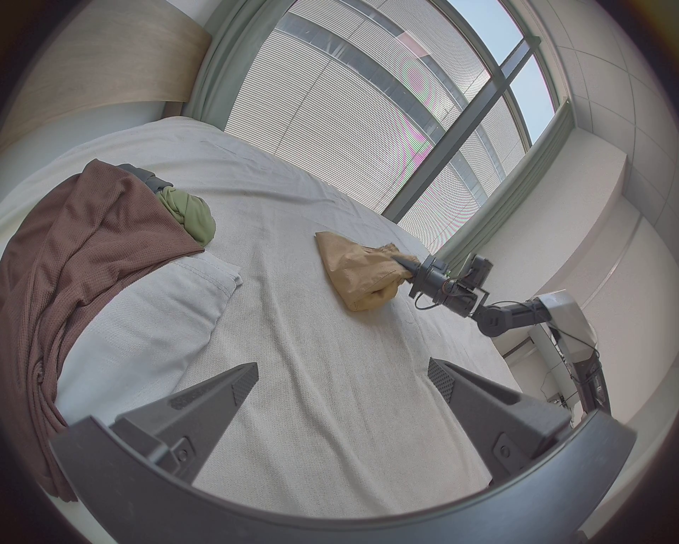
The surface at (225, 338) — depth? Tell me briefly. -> The surface at (225, 338) sits 188 millimeters from the camera.
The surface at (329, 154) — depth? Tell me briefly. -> The surface at (329, 154) sits 1061 millimeters from the camera.
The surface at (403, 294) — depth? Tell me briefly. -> The surface at (403, 294) sits 536 millimeters from the camera.
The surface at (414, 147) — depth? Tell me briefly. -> The surface at (414, 147) sits 1134 millimeters from the camera.
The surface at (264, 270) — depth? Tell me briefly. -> The surface at (264, 270) sits 296 millimeters from the camera.
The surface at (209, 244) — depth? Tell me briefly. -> The surface at (209, 244) sits 260 millimeters from the camera.
